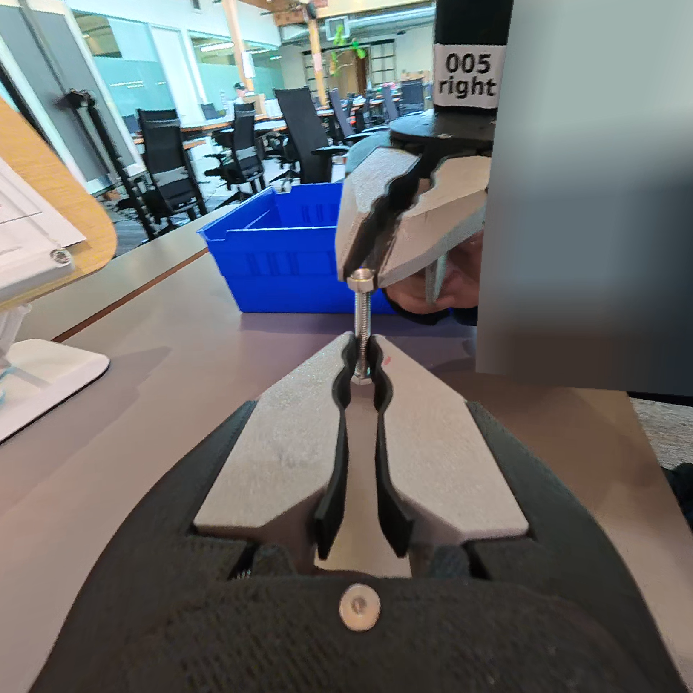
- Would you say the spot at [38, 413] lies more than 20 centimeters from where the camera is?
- Yes
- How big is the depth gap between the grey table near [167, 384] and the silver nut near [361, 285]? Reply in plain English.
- Estimated 21.1 centimeters.
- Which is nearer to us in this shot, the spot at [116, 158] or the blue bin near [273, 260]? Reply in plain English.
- That would be the blue bin near [273, 260].
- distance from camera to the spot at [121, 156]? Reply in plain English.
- That's 81.3 centimeters.
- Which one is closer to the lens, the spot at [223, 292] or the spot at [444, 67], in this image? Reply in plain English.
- It's the spot at [444, 67].
